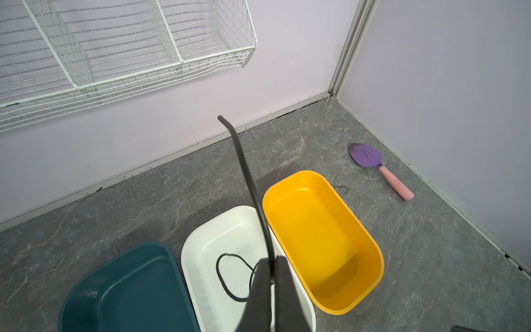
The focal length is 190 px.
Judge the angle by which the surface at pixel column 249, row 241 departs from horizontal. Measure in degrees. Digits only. 4
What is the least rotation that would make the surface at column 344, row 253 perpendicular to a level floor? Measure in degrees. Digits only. 88
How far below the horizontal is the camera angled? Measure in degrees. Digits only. 56
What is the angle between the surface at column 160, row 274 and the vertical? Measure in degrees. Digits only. 88
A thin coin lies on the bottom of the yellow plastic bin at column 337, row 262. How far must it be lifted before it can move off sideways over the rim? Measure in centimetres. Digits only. 6
